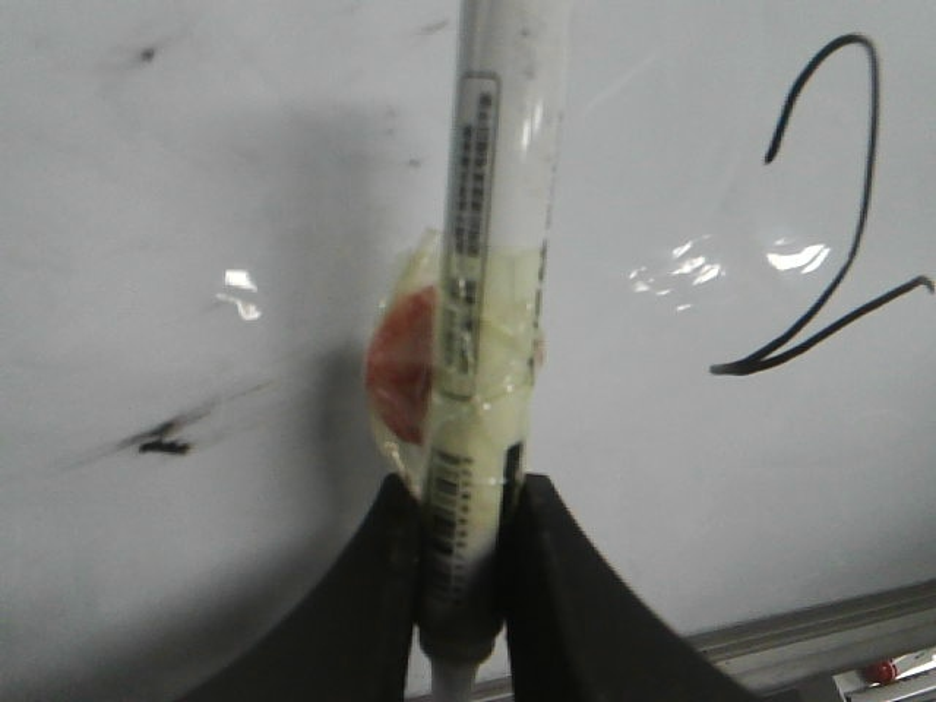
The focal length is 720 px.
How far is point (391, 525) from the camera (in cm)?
9.4
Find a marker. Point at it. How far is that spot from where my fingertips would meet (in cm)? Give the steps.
Where the fingertips would meet: pixel (466, 526), depth ~ 11.6 cm
Marker: pixel (512, 40), depth ~ 7.6 cm
Forward = object depth - fingertip depth = 7.6 - 11.6 = -4.0 cm
Right of the fingertips ~ 0.5 cm
Down from the fingertips ~ -6.3 cm
Total distance = sqrt(forward**2 + right**2 + down**2) = sqrt((-4.0)**2 + 0.5**2 + (-6.3)**2) = 7.5 cm
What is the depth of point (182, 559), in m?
0.128
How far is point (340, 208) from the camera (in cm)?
13.2
